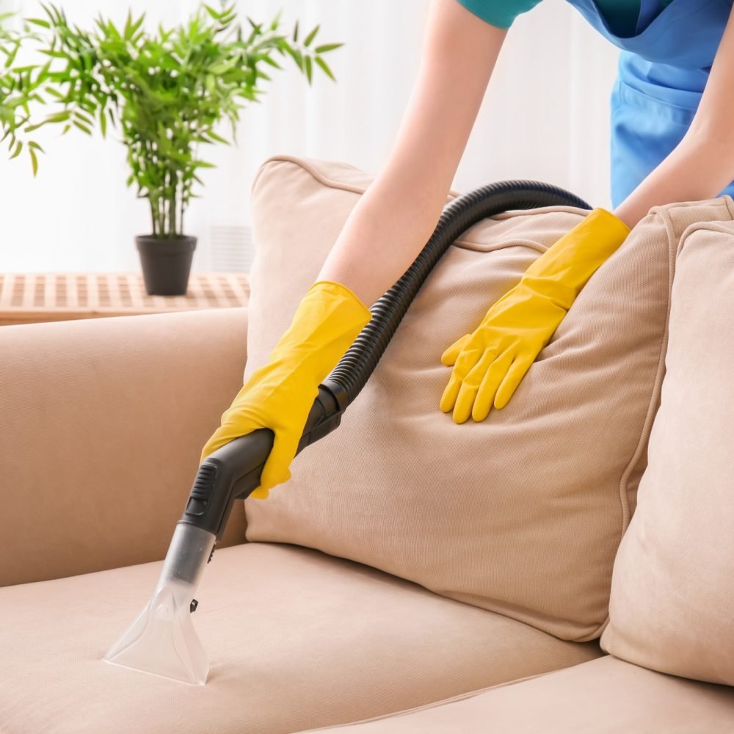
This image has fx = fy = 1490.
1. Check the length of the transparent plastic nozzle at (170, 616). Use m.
0.17
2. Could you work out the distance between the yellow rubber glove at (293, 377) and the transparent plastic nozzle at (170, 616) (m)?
0.35
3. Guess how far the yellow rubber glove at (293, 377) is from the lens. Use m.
1.84
